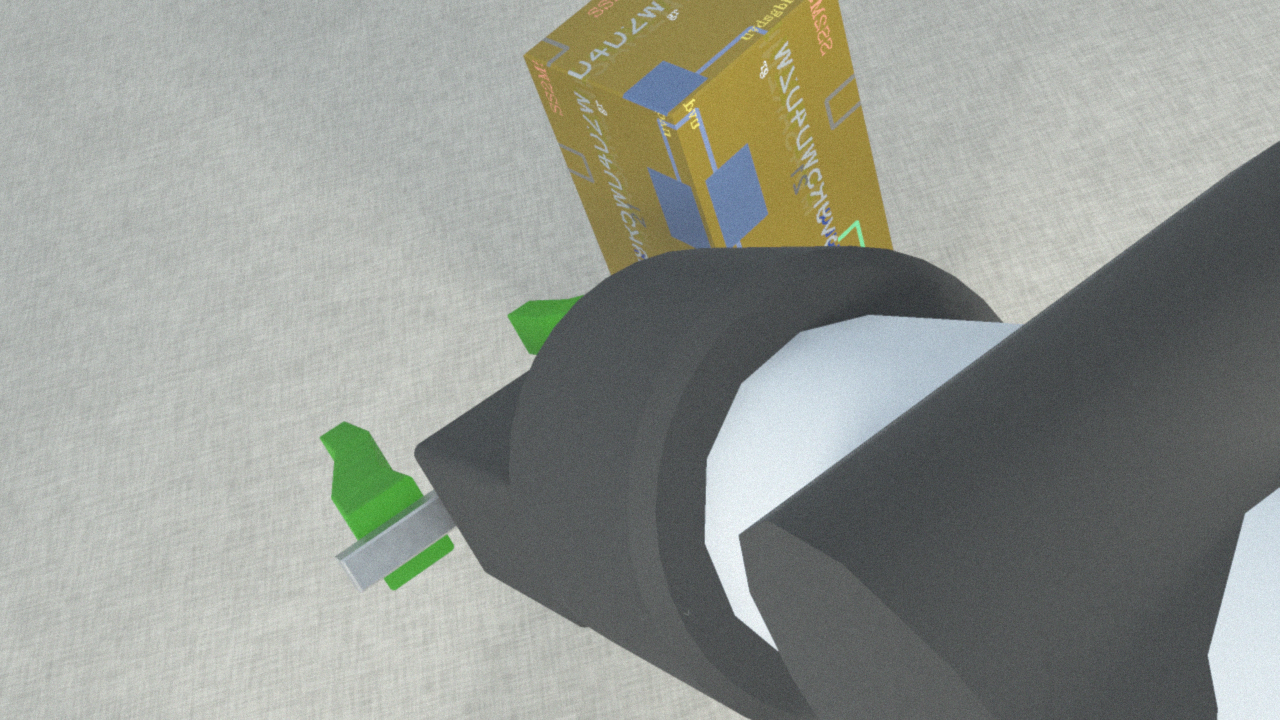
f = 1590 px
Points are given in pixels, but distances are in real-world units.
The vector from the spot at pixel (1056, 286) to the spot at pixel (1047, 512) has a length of 0.50 m.
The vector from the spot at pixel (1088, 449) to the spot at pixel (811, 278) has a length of 0.09 m.
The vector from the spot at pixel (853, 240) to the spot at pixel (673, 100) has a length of 0.11 m.
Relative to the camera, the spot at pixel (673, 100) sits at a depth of 0.46 m.
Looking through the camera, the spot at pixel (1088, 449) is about 0.15 m away.
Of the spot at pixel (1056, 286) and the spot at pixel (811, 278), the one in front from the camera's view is the spot at pixel (811, 278).
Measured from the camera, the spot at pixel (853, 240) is 0.54 m away.
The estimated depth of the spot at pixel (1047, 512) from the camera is 0.14 m.
